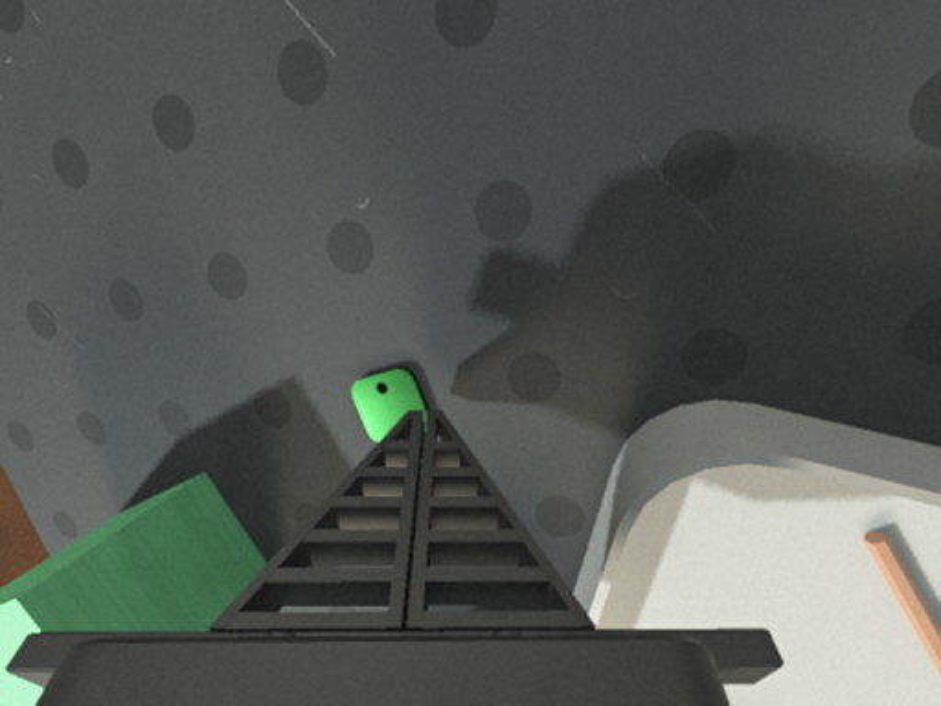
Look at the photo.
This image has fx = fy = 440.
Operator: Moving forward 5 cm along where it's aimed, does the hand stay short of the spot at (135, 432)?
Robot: nope
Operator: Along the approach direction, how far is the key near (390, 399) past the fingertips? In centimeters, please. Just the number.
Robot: 1.1
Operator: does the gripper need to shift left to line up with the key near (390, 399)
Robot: yep
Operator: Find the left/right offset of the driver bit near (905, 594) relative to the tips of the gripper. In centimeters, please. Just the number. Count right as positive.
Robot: 11.7
